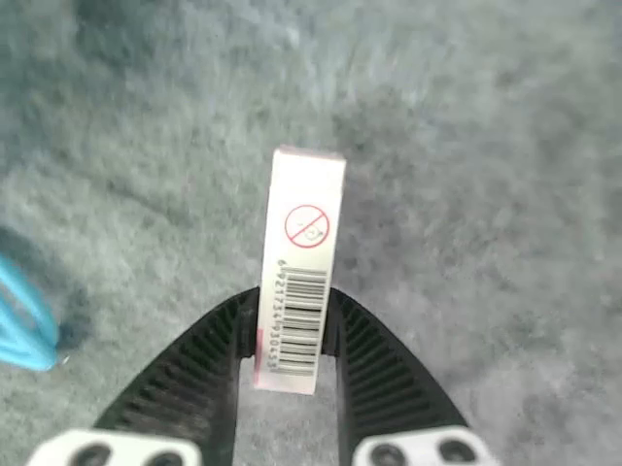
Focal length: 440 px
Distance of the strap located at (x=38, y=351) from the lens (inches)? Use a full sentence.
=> In this image, the depth of the strap located at (x=38, y=351) is roughly 5.8 inches.
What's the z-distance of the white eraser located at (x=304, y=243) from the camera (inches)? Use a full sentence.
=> The depth of the white eraser located at (x=304, y=243) is 4.3 inches.
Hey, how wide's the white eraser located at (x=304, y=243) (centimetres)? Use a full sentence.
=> The real-world width of the white eraser located at (x=304, y=243) is close to 1.8 centimetres.
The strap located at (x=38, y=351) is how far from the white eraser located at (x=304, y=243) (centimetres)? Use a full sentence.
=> The white eraser located at (x=304, y=243) and the strap located at (x=38, y=351) sit about 10.5 centimetres from each other.
